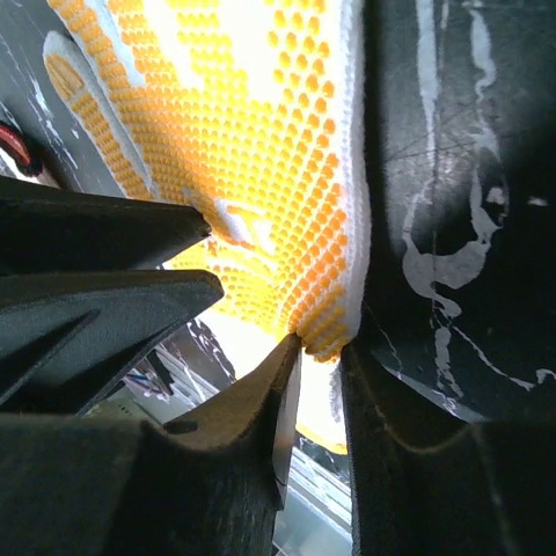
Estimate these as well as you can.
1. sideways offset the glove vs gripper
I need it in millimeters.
24mm to the left.
